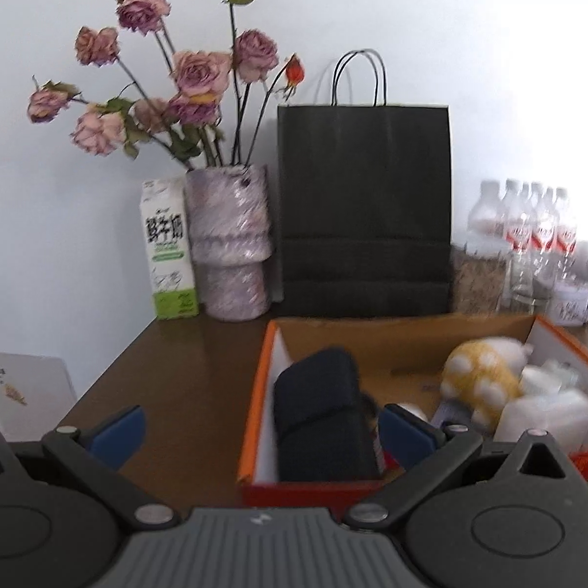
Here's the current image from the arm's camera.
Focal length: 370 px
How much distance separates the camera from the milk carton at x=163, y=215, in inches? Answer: 22.0
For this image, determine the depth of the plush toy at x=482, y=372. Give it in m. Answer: 0.294
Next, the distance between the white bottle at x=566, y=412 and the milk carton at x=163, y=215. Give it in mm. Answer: 582
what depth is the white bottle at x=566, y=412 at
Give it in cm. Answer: 20.4
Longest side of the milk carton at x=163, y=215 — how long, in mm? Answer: 236
